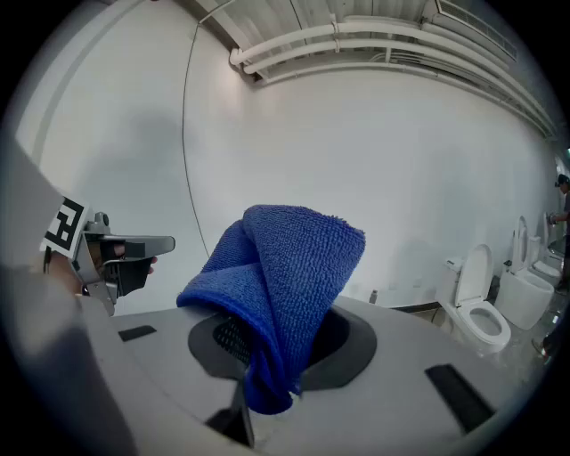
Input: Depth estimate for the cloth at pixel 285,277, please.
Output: 3.0in
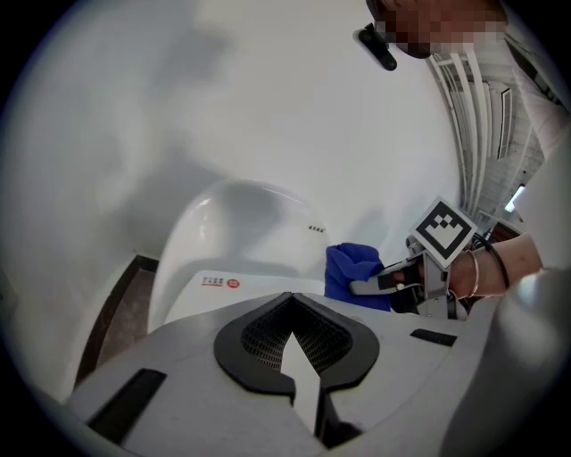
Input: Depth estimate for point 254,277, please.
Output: 10.3in
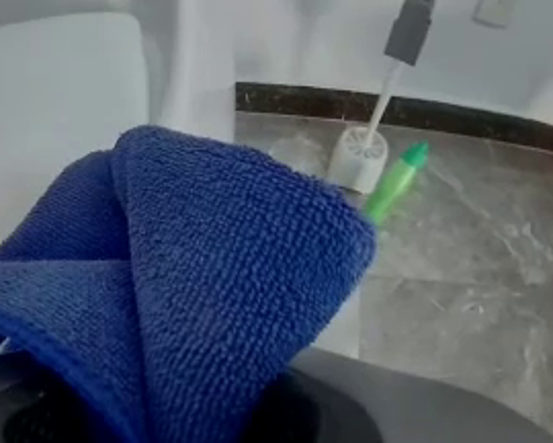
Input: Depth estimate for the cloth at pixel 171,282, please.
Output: 2.8in
